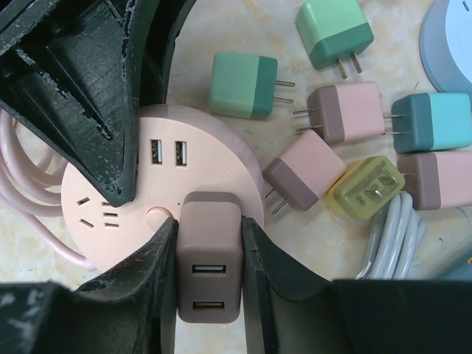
depth at the green plug at (332, 22): 22.5 centimeters
depth to the teal plug at (432, 116): 22.5 centimeters
the yellow plug at (371, 182) distance from viewpoint: 20.2 centimeters
grip width for the yellow plug at (371, 182): 3.3 centimeters
real length of the yellow plug at (371, 182): 4.9 centimeters
